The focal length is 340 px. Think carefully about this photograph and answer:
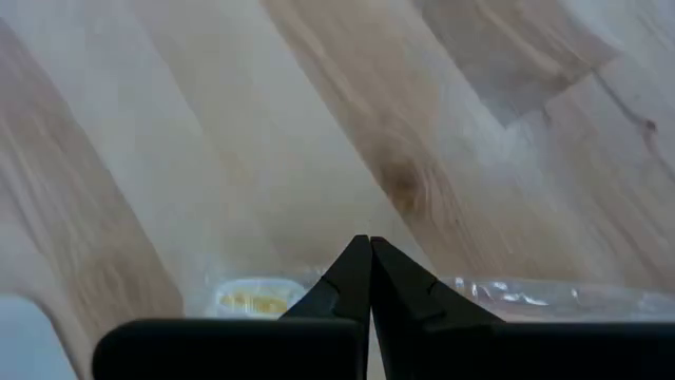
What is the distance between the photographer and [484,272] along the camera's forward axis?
110 millimetres

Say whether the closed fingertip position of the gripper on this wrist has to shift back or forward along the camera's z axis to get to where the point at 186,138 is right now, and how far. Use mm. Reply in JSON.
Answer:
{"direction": "forward", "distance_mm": 19}

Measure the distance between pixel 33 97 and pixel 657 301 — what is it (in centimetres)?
23.6

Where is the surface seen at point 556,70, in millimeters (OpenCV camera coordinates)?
(69, -38, 106)

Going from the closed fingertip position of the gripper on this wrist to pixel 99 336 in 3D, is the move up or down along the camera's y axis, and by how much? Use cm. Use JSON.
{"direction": "down", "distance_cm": 4.0}

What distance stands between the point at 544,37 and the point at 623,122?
35 millimetres

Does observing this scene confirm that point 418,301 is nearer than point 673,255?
Yes

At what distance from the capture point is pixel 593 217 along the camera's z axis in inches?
4.11

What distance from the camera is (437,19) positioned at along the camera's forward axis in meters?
0.11

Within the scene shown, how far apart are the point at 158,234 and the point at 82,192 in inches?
1.50

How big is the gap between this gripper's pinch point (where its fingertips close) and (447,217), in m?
0.03

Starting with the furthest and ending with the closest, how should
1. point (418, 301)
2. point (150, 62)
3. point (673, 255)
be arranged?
point (150, 62)
point (673, 255)
point (418, 301)

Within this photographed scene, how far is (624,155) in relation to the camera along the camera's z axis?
103 millimetres

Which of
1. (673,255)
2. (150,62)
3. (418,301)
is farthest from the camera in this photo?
(150,62)

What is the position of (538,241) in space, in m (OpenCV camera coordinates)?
(0.064, 0.016, 0.107)

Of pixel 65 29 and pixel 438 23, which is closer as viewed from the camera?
pixel 438 23

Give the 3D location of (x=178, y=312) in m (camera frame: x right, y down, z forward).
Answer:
(-0.060, 0.046, 0.129)

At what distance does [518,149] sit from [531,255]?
0.112 feet

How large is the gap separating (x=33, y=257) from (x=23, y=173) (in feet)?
0.12

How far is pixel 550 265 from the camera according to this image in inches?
4.20

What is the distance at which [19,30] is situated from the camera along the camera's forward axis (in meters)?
0.14

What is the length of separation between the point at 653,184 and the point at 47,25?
226mm

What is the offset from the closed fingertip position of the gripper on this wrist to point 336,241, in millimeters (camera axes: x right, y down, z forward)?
(-10, -1, 9)

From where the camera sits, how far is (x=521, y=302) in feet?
0.35

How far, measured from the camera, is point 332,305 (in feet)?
0.20

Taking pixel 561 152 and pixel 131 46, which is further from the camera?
pixel 131 46

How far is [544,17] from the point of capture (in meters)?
0.11
